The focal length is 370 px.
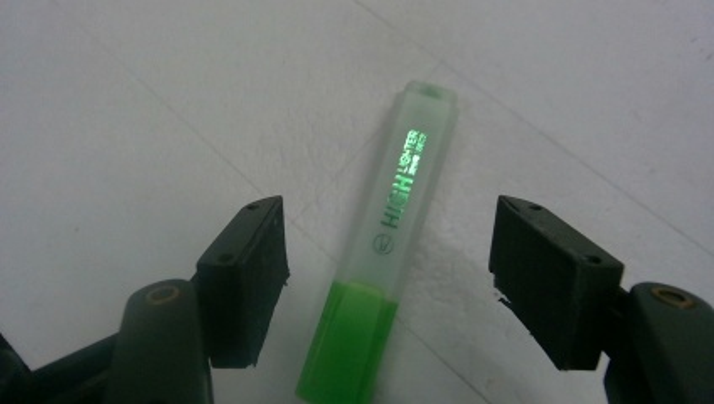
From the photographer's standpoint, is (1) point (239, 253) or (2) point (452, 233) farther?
(2) point (452, 233)

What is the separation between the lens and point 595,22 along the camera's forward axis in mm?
155

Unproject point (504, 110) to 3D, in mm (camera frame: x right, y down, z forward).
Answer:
(61, -38, 149)

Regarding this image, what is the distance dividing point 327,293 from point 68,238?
10.7 centimetres

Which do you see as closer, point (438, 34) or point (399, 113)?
point (399, 113)

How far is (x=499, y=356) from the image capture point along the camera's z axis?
13.0 centimetres

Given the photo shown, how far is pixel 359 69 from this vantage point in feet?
0.509

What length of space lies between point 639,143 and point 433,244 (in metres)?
0.092

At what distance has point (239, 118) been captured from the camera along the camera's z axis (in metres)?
0.153

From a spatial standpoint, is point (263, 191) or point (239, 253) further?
point (263, 191)

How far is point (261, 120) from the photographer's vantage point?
0.500 ft

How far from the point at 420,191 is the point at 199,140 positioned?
3.67 inches

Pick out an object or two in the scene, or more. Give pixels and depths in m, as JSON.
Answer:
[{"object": "green highlighter", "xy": [383, 270], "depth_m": 0.123}]

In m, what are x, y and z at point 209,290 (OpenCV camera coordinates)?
(-0.027, 0.016, 0.068)

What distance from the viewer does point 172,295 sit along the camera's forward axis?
0.066 metres

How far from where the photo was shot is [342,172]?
5.75 inches

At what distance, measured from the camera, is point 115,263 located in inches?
5.62
